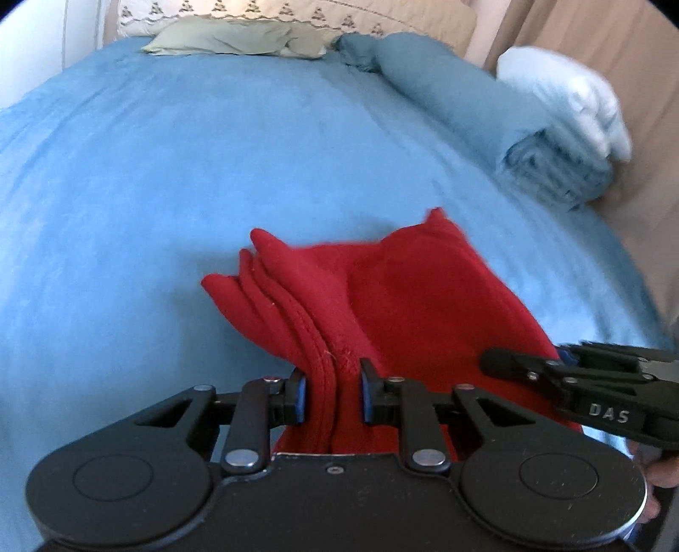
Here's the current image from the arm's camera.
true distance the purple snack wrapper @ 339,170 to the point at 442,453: No purple snack wrapper visible
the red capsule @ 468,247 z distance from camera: Red capsule not visible
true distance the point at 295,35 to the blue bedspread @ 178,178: 103.2 centimeters
